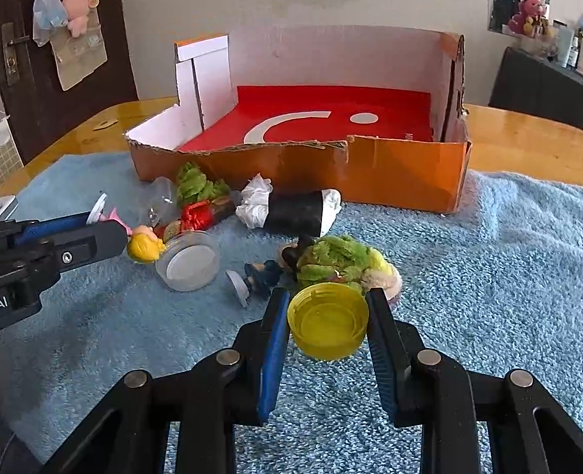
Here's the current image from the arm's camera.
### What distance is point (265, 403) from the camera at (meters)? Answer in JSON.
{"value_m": 0.071}

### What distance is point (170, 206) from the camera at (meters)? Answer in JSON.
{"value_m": 0.207}

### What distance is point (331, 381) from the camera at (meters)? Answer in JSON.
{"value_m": 0.122}

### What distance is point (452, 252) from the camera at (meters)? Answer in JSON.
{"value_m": 0.162}

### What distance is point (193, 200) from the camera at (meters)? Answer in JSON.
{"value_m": 0.210}

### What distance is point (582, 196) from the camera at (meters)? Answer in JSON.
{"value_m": 0.190}

